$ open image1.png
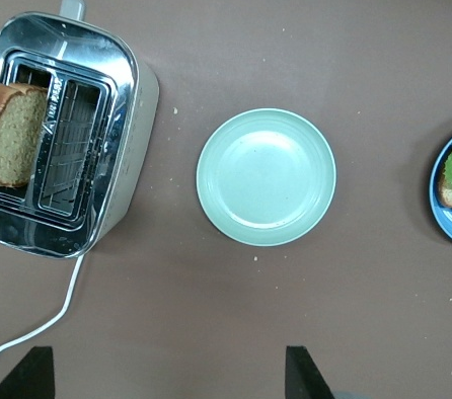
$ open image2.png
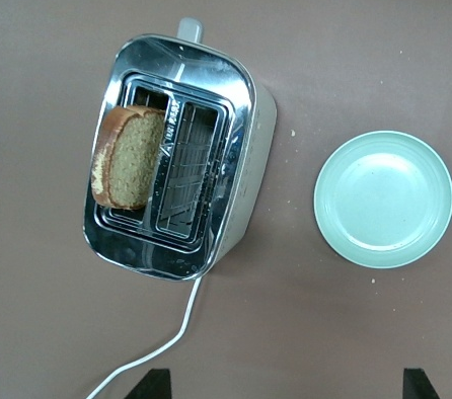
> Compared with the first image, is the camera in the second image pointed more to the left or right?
Left.
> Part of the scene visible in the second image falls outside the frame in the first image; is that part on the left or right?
Left.
